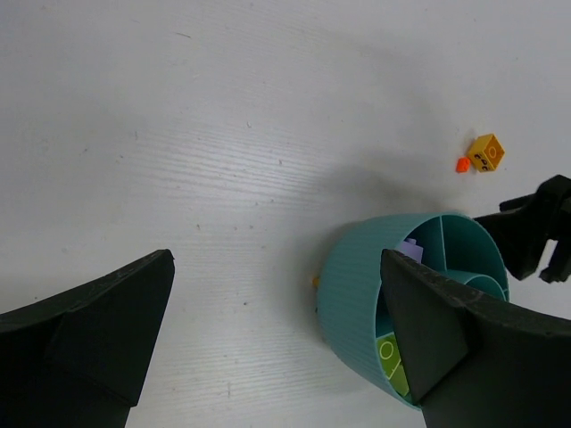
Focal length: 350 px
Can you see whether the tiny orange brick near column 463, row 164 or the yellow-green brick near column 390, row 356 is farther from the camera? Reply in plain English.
It's the tiny orange brick.

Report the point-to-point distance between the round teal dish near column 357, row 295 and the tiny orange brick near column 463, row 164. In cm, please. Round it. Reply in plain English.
Estimated: 25 cm.

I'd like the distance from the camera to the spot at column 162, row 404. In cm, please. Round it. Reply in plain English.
The spot at column 162, row 404 sits about 26 cm away.

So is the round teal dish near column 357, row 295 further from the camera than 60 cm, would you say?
no

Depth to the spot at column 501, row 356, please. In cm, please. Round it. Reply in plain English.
7 cm or so.

